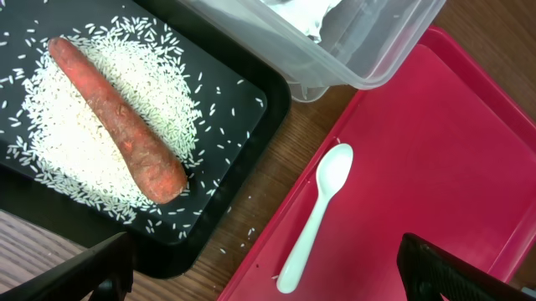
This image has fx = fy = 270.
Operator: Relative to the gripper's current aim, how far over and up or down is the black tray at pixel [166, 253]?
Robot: left 8.8 centimeters and down 11.2 centimeters
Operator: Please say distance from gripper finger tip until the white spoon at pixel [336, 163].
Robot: 18.1 centimeters
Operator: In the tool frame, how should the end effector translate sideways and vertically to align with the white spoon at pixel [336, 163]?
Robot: right 6.6 centimeters and down 5.4 centimeters
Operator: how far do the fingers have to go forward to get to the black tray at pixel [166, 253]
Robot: 10.1 centimeters
